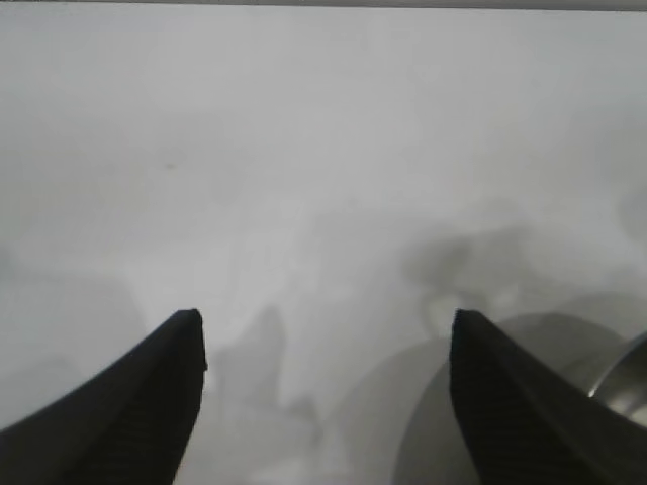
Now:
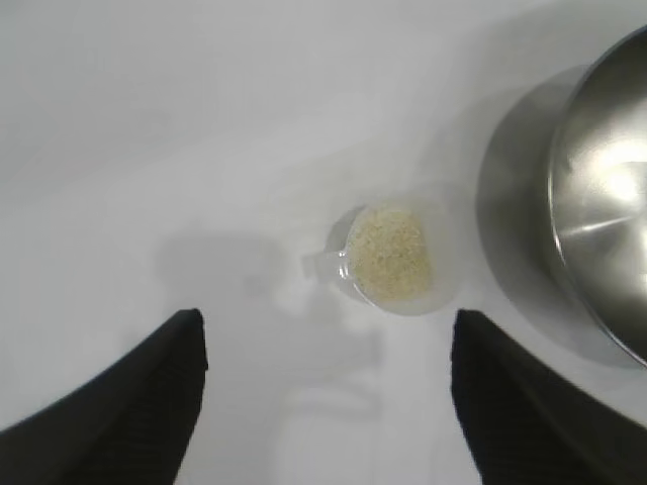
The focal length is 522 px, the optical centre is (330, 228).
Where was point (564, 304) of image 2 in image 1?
out of view
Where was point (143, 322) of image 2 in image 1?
out of view
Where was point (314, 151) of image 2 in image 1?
hidden
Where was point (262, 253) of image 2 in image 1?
out of view
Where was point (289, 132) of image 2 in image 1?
hidden
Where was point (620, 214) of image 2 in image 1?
out of view
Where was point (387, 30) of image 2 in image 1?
[284, 237]
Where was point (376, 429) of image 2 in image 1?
out of view
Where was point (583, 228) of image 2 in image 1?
out of view
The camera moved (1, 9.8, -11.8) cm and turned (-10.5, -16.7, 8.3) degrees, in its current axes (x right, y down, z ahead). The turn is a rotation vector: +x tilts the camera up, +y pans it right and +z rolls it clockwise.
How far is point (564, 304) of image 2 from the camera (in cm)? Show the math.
In image 1: out of view, so can't triangulate
Depth ≈ 36.8 cm
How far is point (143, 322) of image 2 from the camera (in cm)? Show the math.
In image 1: out of view, so can't triangulate
Depth ≈ 35.2 cm
